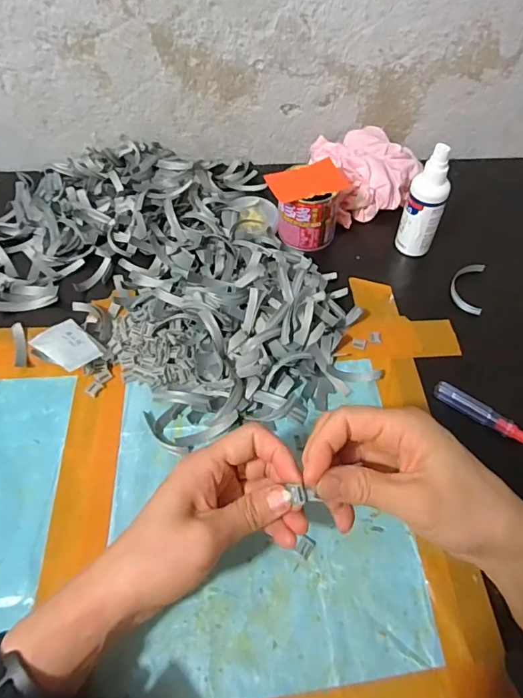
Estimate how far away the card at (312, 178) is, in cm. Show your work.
Endpoints: (271, 193), (343, 173)
Real size ≈ 7.9 cm
Size in pixels = √((343 - 271)² + (193 - 173)²) = 75 px
Focal length ≈ 470 px
Distance from the camera = focal length × real size / size in pixels = 470 × 7.9 / 75 = 49.5 cm
